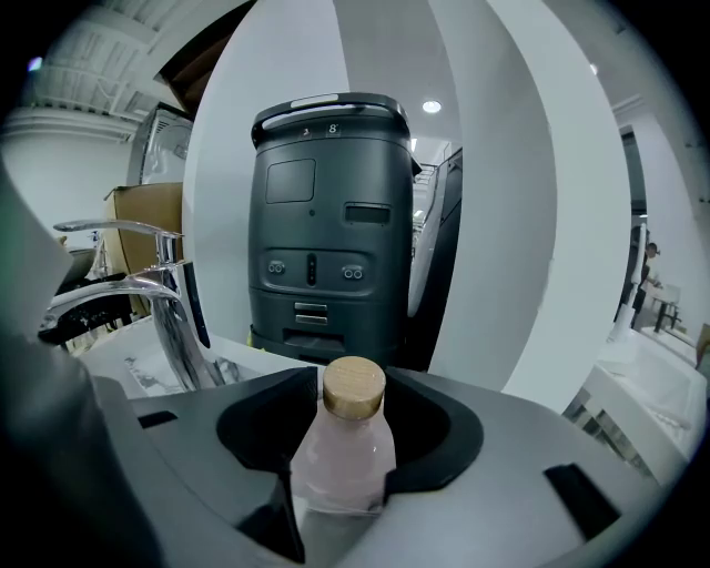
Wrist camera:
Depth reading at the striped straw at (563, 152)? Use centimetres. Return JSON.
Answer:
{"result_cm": null}
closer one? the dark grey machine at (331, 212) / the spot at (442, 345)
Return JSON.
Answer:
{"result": "spot at (442, 345)"}
